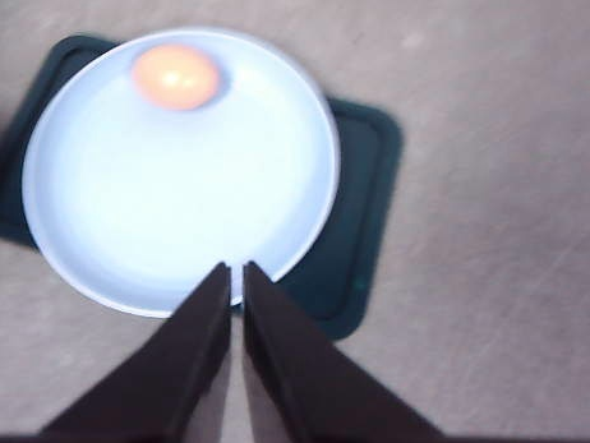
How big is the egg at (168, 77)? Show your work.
Real size ≈ 5.9 cm
Edge pixels: (133, 77), (220, 77)
Size in the image = 220 − 133 = 87 px
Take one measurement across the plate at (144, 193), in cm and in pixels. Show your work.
Real size ≈ 20.1 cm
Edge pixels: (23, 199), (338, 142)
Size in the image = √((338 − 23)² + (199 − 142)²) = 320 px
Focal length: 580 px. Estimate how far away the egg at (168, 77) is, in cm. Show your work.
Distance = focal length × real size / size in the image = 580 × 5.9 / 87 = 39.3 cm
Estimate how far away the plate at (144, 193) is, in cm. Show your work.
Distance = focal length × real size / size in the image = 580 × 20.1 / 320 = 36.4 cm
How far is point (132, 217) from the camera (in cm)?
37.8
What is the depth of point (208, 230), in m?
0.373
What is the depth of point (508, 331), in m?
0.349
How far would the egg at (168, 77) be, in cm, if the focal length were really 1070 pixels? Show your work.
Distance = focal length × real size / size in the image = 1070 × 5.9 / 87 = 72.6 cm
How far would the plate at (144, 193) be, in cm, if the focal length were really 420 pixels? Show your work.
Distance = focal length × real size / size in the image = 420 × 20.1 / 320 = 26.4 cm
